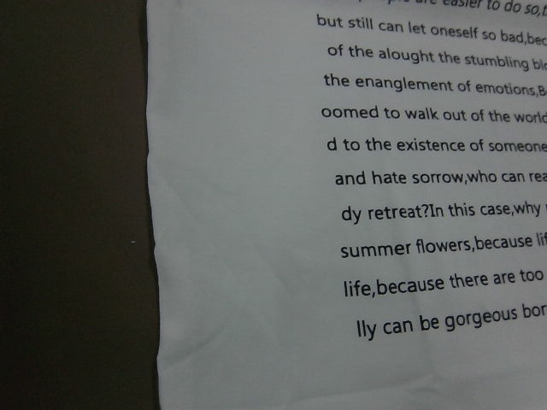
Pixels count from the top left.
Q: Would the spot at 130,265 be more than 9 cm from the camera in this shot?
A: yes
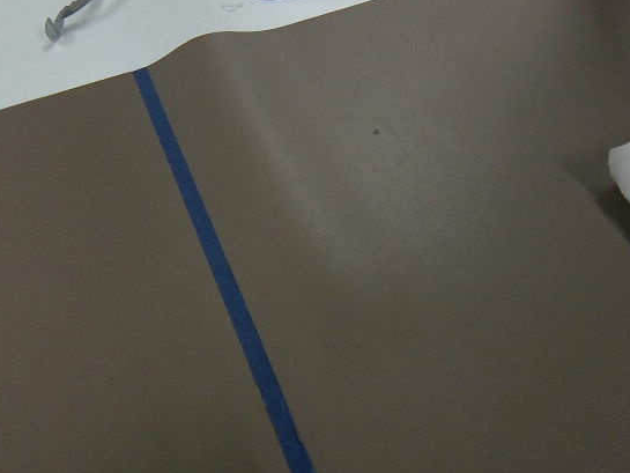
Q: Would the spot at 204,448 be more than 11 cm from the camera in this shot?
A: yes
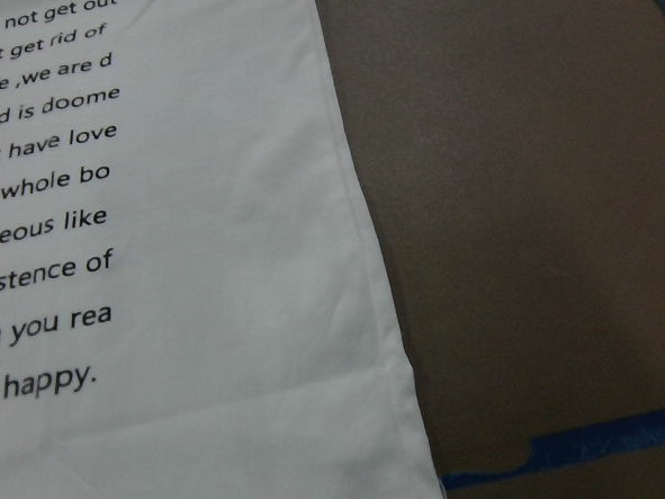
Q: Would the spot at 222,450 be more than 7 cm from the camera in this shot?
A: yes
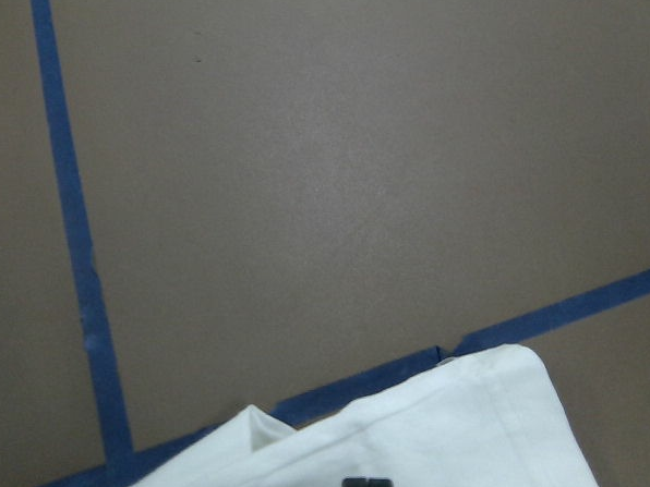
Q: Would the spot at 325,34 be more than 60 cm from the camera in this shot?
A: no
